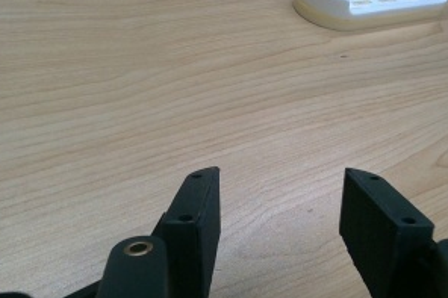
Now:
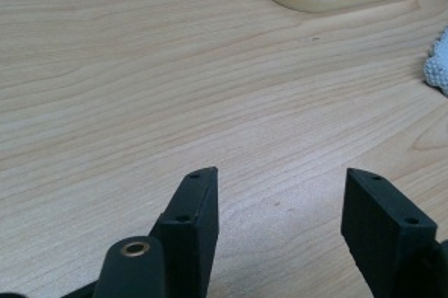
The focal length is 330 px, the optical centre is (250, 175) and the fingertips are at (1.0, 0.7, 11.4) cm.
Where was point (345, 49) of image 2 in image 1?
[372, 67]
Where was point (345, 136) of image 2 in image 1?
[373, 150]
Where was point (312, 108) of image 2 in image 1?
[342, 122]
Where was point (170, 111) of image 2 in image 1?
[209, 118]
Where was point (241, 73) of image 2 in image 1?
[274, 85]
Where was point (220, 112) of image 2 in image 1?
[255, 122]
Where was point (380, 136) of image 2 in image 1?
[406, 152]
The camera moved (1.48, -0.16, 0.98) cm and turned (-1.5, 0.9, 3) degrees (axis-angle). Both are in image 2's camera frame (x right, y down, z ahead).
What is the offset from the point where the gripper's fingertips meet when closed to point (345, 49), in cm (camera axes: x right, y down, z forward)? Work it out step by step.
Same point in image 1: (372, 67)
Lens distortion: small
With the camera's turn undone = (372, 67) rotated by (1.5, -0.9, -3) degrees = (361, 52)
Parallax in x = 361 − 345 = 16 px
Pixels from centre = 361 − 250 = 111 px
Depth = (focal length × move right − pixels from centre × move ahead) ÷ parallax = (330 × 1.48 − 111 × 0.98) ÷ 16 = (488.4 − 108.78) ÷ 16 = 379.62 ÷ 16 = 23.7 cm
Right of the camera ≈ 6.9 cm
Down from the camera ≈ -9.2 cm
From the fingertips = (right, down, depth) − fingertips = (6.9, -9.2, 23.7) − (1.0, 0.7, 11.4) = (5.9, -9.9, 12.3) cm
If I closed now, would that point be between the fingertips? no
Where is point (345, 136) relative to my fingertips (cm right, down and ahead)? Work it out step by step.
Same point in image 1: (373, 150)
Lens distortion: small
With the camera's turn undone = (373, 150) rotated by (1.5, -0.9, -3) degrees = (366, 135)
Parallax in x = 366 − 345 = 21 px
Pixels from centre = 366 − 250 = 116 px
Depth = (focal length × move right − pixels from centre × move ahead) ÷ parallax = (330 × 1.48 − 116 × 0.98) ÷ 21 = (488.4 − 113.68) ÷ 21 = 374.72 ÷ 21 = 17.8 cm
Right of the camera = (x − centre x) × depth ÷ focal length = (345 − 250) × 17.8 ÷ 330 = 5.1 cm
Down from the camera = (y − centre y) × depth ÷ focal length = (136 − 175) × 17.8 ÷ 330 = -2.1 cm
From the fingertips = (right, down, depth) − fingertips = (5.1, -2.1, 17.8) − (1.0, 0.7, 11.4) = (4.1, -2.8, 6.4) cm
If I closed now, would that point be between the fingertips? no
